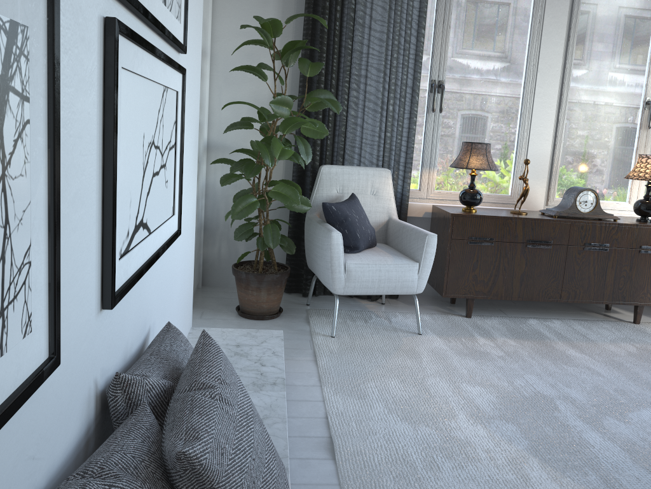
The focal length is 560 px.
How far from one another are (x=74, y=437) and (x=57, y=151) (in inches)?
19.3

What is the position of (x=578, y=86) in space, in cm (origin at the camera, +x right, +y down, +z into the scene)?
(162, -86, 360)

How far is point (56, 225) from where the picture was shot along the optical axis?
755mm

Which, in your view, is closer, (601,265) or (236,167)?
(236,167)

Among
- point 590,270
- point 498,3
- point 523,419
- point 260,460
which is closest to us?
point 260,460

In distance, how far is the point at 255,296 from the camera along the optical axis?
295 centimetres

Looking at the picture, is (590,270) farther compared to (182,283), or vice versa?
(590,270)

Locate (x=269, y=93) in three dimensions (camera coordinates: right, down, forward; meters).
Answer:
(-0.34, -0.77, 3.41)

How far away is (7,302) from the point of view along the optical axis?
63 cm

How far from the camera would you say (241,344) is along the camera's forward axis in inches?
87.1

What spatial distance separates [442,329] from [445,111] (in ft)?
4.52

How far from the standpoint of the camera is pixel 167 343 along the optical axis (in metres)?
1.37

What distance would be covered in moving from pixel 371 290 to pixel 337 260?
0.24 metres

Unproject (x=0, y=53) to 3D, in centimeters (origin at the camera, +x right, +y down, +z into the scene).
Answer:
(-34, -17, 58)

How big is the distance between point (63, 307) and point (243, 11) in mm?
2828

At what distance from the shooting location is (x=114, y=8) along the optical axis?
102 cm

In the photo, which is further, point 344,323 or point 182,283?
point 344,323

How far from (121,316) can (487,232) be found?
2.37m

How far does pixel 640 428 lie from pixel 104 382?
191 cm

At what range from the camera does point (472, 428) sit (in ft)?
6.49

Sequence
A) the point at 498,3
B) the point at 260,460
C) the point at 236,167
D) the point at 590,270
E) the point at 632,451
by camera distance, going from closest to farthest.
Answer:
the point at 260,460 < the point at 632,451 < the point at 236,167 < the point at 590,270 < the point at 498,3

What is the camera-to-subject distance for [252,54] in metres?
3.37

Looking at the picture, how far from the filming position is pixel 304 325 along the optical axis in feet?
9.67
